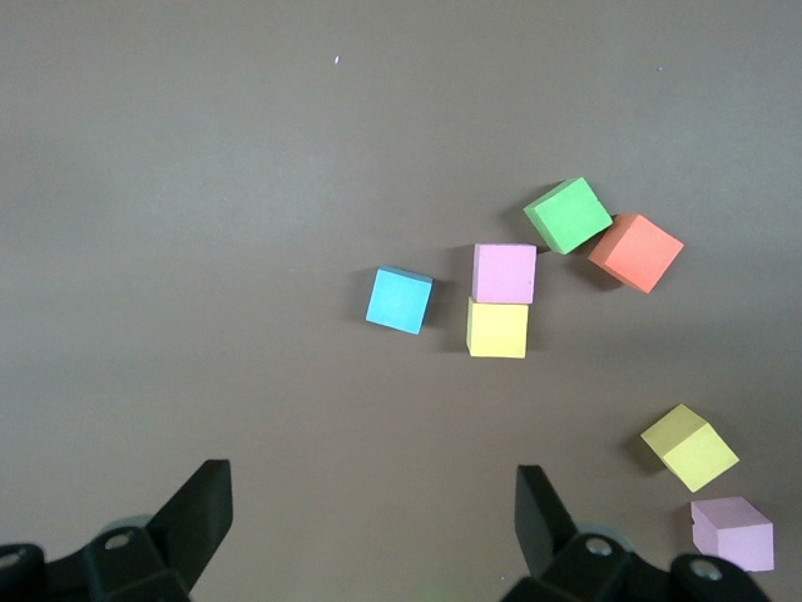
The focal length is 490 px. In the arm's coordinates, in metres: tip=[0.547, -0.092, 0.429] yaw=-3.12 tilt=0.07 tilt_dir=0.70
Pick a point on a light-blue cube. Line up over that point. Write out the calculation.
Light-blue cube: pixel (399, 297)
Where the gripper would land: (415, 316)
Gap right in the picture ~ -0.017 m
Gap up in the picture ~ 0.021 m
Picture right, in the arm's axes = (cos(yaw), sin(yaw)) = (cos(-3.12), sin(-3.12)) = (-1.000, -0.022)
Picture up, in the arm's axes = (-sin(yaw), cos(yaw)) = (0.022, -1.000)
Move = gap right * picture right + gap up * picture up = -0.017 * (-1.000, -0.022) + 0.021 * (0.022, -1.000) = (0.017, -0.021) m
Goal = tip + move = (0.547, -0.092) + (0.017, -0.021) = (0.564, -0.113) m
Distance to move = sqrt(0.017**2 + (-0.021)**2) = 0.027 m
Lined up before moving (within 0.02 m)? 0.027 >= 0.02, so no
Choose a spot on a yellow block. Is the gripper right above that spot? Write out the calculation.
Yellow block: pixel (496, 326)
Where the gripper would land: (415, 316)
Gap right in the picture ~ 0.089 m
Gap up in the picture ~ -0.011 m
Picture right, in the arm's axes = (cos(yaw), sin(yaw)) = (cos(-3.12), sin(-3.12)) = (-1.000, -0.022)
Picture up, in the arm's axes = (-sin(yaw), cos(yaw)) = (0.022, -1.000)
Move = gap right * picture right + gap up * picture up = 0.089 * (-1.000, -0.022) + (-0.011) * (0.022, -1.000) = (-0.089, 0.009) m
Goal = tip + move = (0.547, -0.092) + (-0.089, 0.009) = (0.458, -0.083) m
Distance to move = sqrt((-0.089)**2 + 0.009**2) = 0.089 m
Lined up (within 0.02 m)? 0.089 >= 0.02, so no
